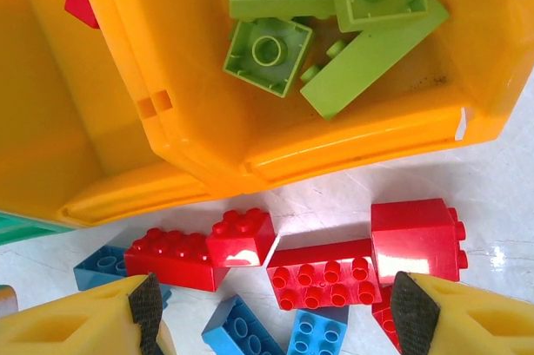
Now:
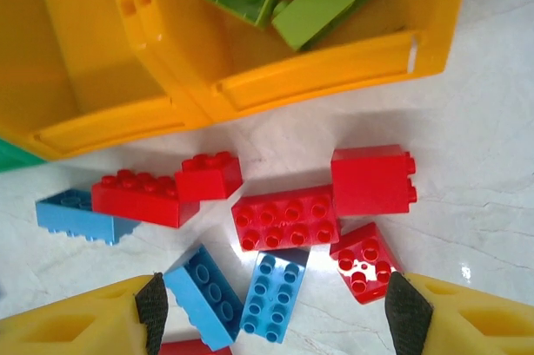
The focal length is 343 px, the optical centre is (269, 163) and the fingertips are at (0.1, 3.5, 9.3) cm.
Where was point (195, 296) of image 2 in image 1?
[235, 353]
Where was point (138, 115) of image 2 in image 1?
[165, 190]
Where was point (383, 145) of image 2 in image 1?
[426, 199]
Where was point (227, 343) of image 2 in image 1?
out of view
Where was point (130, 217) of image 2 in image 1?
[165, 282]
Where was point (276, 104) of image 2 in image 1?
[308, 175]
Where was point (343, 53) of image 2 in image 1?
[382, 129]
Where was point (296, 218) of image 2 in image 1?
[335, 280]
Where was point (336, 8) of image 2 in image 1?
[371, 75]
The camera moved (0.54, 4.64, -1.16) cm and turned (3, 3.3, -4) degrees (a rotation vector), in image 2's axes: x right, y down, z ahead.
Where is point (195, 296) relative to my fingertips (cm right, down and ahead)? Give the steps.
Same point in image 1: (235, 353)
Lens distortion: small
With the camera's turn undone = (235, 353) rotated by (-3, -3.3, 4) degrees = (199, 375)
Parallax in y = 375 − 296 = 79 px
Pixels from centre = 375 − 163 = 212 px
Depth = (focal length × move down − pixels from centre × move ahead) ÷ parallax = (343 × 4.64 − 212 × (-1.16)) ÷ 79 = (1591.52 − (-245.92)) ÷ 79 = 1837.44 ÷ 79 = 23.3 cm
Right of the camera = (x − centre x) × depth ÷ focal length = (195 − 269) × 23.3 ÷ 343 = -5.0 cm
Down from the camera = (y − centre y) × depth ÷ focal length = (296 − 163) × 23.3 ÷ 343 = 9.0 cm
From the fingertips = (right, down, depth) − fingertips = (-5.0, 9.0, 23.3) − (0.1, 3.5, 9.3) = (-5.1, 5.5, 14.0) cm
Between the fingers? no
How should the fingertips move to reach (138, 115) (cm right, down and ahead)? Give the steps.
Same point in image 1: (165, 190)
Lens distortion: small
With the camera's turn undone = (165, 190) rotated by (-3, -3.3, 4) degrees = (140, 201)
Parallax in y = 201 − 115 = 86 px
Pixels from centre = 201 − 163 = 38 px
Depth = (focal length × move down − pixels from centre × move ahead) ÷ parallax = (343 × 4.64 − 38 × (-1.16)) ÷ 86 = (1591.52 − (-44.08)) ÷ 86 = 1635.6 ÷ 86 = 19.0 cm
Right of the camera = (x − centre x) × depth ÷ focal length = (138 − 269) × 19.0 ÷ 343 = -7.3 cm
Down from the camera = (y − centre y) × depth ÷ focal length = (115 − 163) × 19.0 ÷ 343 = -2.7 cm
From the fingertips = (right, down, depth) − fingertips = (-7.3, -2.7, 19.0) − (0.1, 3.5, 9.3) = (-7.4, -6.2, 9.7) cm
Between the fingers? no
